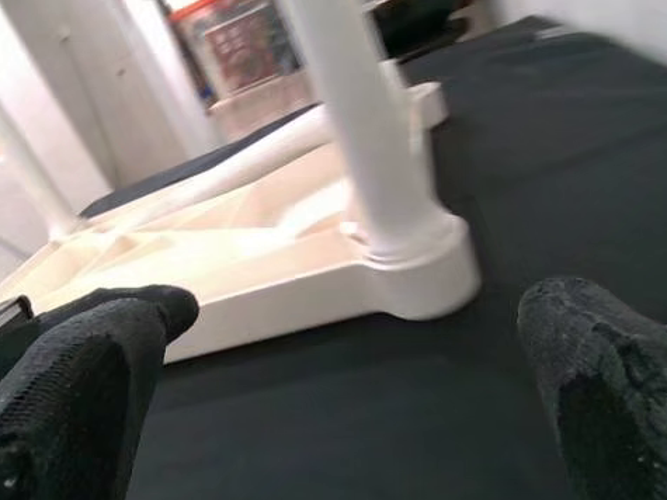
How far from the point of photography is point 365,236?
1.034 ft

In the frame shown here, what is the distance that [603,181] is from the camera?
365 millimetres

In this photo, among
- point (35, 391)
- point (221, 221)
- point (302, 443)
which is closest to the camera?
point (35, 391)

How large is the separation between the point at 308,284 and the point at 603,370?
0.251m

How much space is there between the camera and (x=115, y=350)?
3.08 inches

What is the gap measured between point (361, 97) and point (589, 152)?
0.214 meters

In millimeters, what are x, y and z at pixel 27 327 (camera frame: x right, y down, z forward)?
(-111, 28, 199)

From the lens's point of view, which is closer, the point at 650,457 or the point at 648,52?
the point at 650,457

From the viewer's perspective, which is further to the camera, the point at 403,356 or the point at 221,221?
the point at 221,221

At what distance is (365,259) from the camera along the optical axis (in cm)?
31.0

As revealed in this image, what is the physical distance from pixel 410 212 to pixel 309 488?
139mm

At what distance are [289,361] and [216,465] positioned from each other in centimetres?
7.3

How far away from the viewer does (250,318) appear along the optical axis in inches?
13.43

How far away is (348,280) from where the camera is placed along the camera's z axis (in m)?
0.316

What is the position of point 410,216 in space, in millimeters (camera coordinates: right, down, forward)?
(39, -17, 293)

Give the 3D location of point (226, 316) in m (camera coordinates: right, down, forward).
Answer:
(-0.065, 0.041, 0.344)

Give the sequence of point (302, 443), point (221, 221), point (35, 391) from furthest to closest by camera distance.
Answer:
point (221, 221) → point (302, 443) → point (35, 391)

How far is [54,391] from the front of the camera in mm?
67

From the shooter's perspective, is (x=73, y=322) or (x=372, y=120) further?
(x=372, y=120)

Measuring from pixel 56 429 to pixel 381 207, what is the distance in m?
0.238

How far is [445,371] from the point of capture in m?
0.270

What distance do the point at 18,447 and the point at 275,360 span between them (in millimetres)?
276

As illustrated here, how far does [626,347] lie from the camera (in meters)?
0.073
